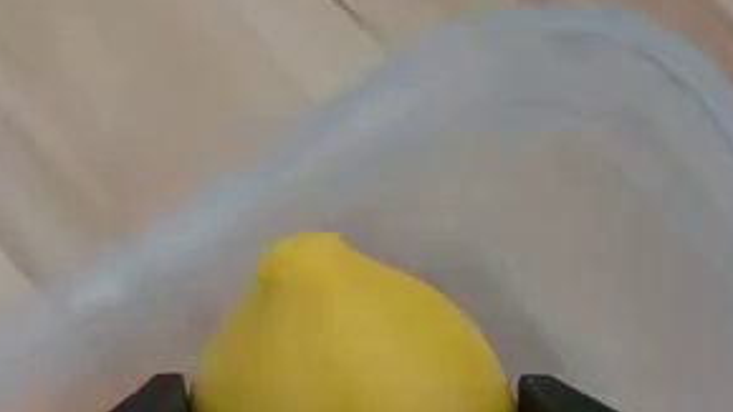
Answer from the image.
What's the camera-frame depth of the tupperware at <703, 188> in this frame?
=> 16.2 cm
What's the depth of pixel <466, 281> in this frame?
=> 16.4 cm
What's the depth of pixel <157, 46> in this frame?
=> 17.3 cm
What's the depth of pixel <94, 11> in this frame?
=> 17.4 cm
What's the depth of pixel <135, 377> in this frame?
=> 16.7 cm
